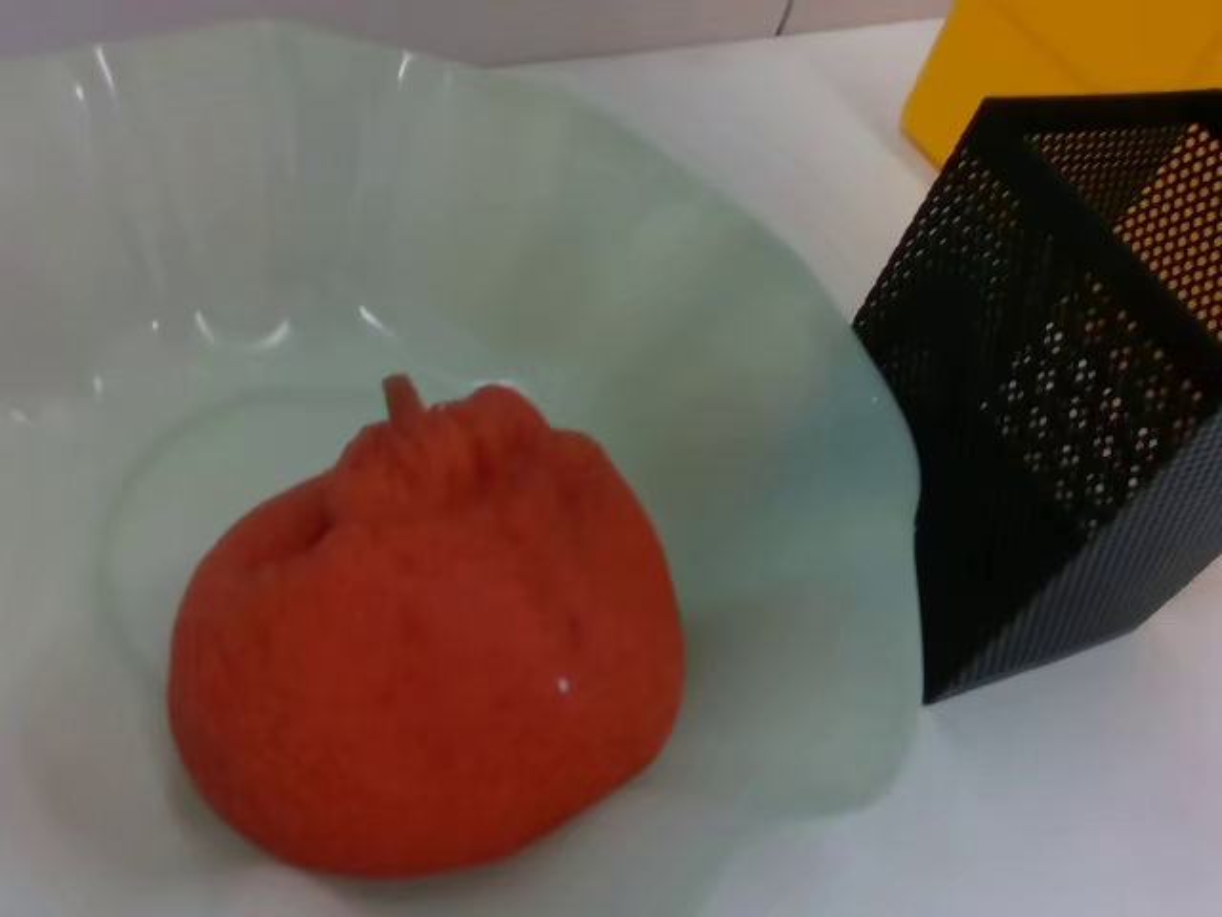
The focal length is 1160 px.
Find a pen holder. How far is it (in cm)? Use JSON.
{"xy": [1053, 419], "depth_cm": 21.7}
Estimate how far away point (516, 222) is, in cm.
28.3
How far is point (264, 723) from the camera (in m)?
0.173
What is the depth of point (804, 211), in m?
0.381
